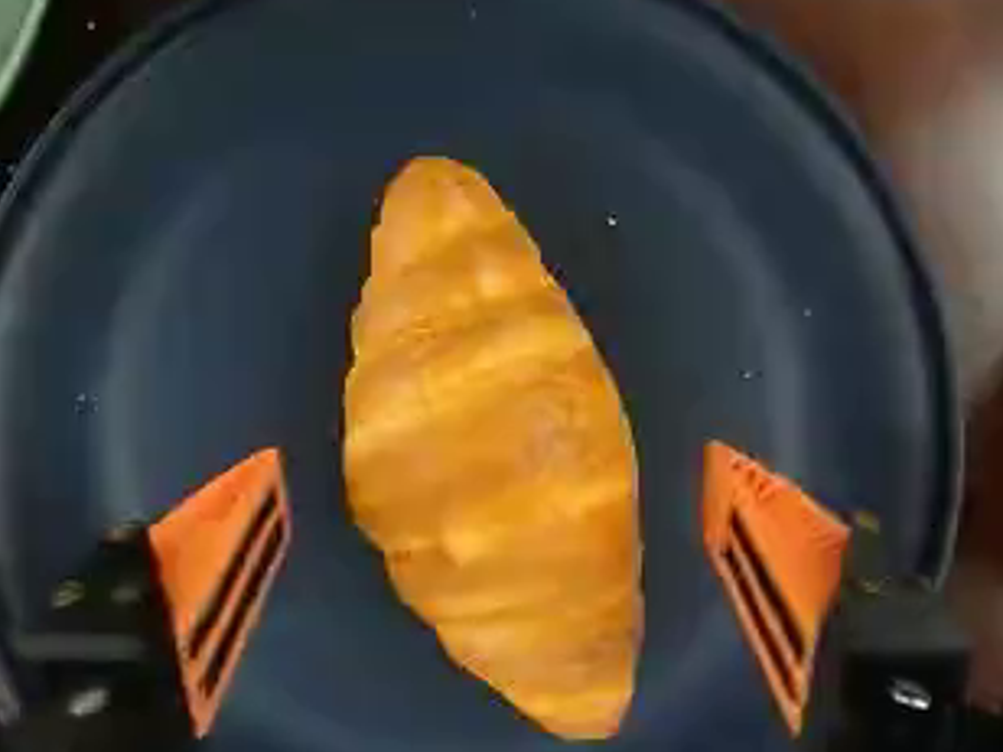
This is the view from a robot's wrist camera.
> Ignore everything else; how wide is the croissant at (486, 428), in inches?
2.5 inches
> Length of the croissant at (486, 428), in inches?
4.7 inches
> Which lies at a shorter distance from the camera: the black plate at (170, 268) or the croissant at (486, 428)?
the croissant
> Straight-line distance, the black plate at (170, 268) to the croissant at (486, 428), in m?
0.103 metres
